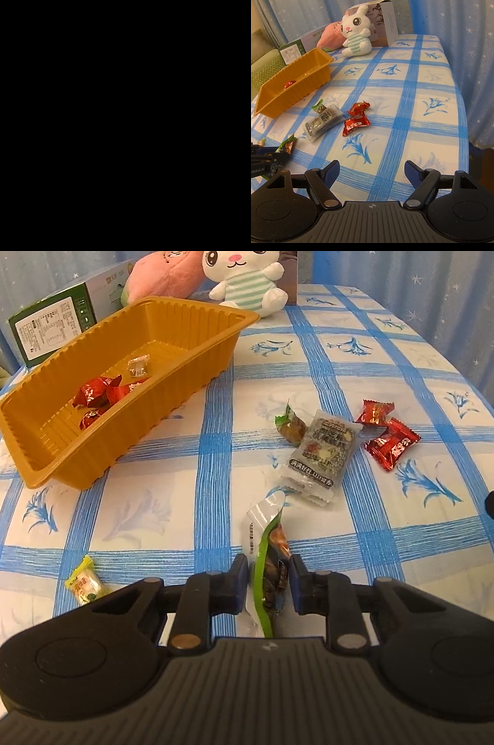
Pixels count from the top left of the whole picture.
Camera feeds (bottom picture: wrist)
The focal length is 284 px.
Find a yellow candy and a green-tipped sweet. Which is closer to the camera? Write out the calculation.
Yellow candy: pixel (85, 585), depth ≈ 16.2 cm
Green-tipped sweet: pixel (289, 422), depth ≈ 23.0 cm
Compare the depths: 16.2 < 23.0
Closer: yellow candy
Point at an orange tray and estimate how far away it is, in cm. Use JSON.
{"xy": [184, 376], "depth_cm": 24.3}
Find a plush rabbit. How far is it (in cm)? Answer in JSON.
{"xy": [248, 283], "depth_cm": 34.2}
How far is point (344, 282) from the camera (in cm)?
56.6
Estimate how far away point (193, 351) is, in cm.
22.2
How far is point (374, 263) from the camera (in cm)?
49.5
